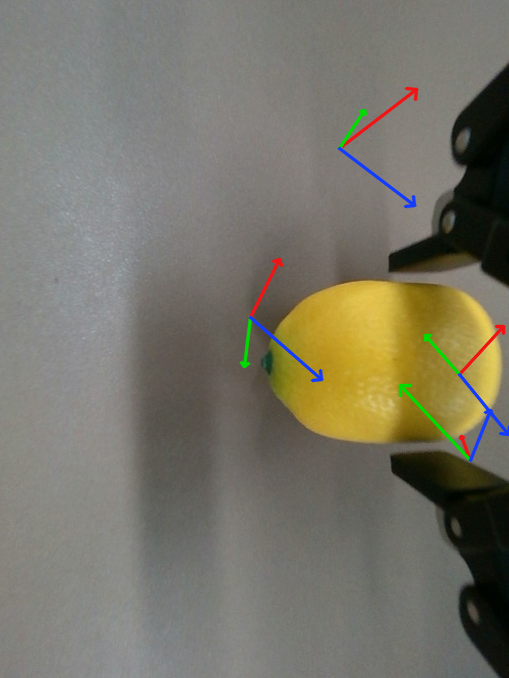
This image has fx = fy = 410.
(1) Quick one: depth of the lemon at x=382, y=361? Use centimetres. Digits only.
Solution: 12.3
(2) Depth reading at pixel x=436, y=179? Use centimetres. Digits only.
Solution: 20.1
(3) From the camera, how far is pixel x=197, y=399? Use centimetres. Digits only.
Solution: 16.7
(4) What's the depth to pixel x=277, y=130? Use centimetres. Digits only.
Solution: 17.7
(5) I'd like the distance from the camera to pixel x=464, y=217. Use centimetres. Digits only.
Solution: 10.5
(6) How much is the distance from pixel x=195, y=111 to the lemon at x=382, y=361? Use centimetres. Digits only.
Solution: 12.5
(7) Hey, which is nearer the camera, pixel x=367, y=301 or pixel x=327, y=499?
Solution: pixel x=367, y=301
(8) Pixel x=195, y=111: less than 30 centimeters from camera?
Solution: Yes.
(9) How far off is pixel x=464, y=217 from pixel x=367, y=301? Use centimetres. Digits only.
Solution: 3.9
